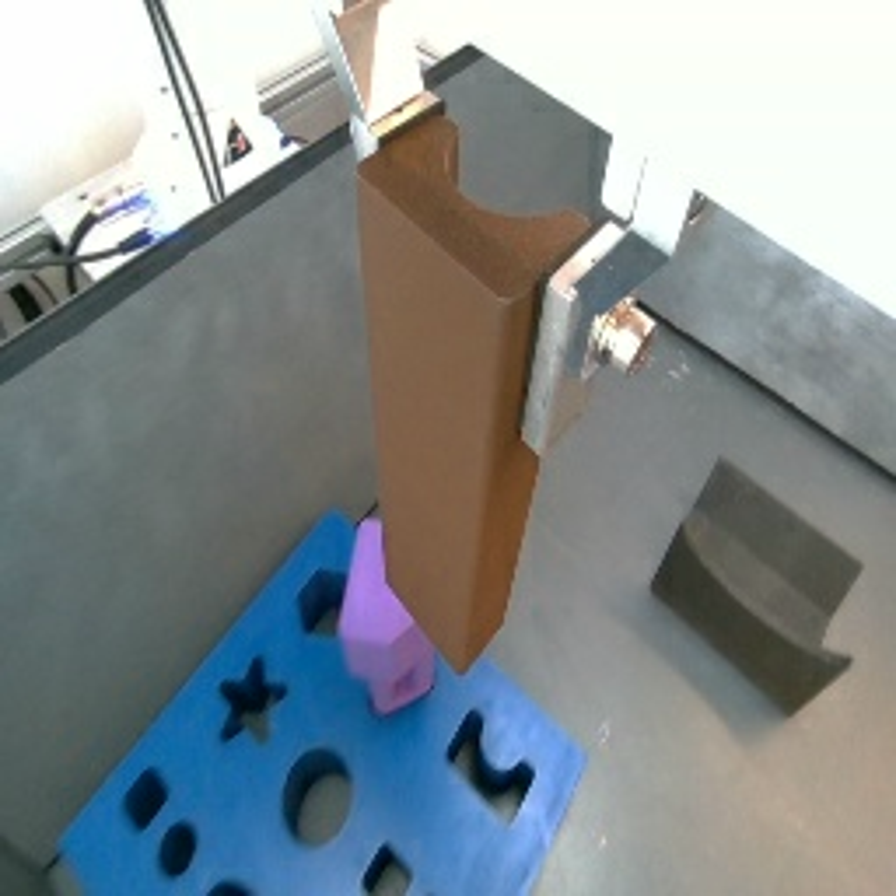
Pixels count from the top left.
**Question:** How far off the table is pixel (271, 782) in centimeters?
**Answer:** It's 4.7cm up.

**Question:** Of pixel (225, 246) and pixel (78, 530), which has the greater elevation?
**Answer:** It's pixel (225, 246).

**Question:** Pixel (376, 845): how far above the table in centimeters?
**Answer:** Its height is 4.8cm.

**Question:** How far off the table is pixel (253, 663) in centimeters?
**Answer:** It's 4.4cm up.

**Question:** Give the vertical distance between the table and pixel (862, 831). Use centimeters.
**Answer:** It's 0.0cm up.

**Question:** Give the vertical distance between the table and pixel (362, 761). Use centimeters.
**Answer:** Its height is 4.7cm.

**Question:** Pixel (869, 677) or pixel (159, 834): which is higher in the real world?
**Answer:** Pixel (159, 834) is higher.

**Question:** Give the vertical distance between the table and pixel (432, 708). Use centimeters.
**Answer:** Its height is 4.8cm.

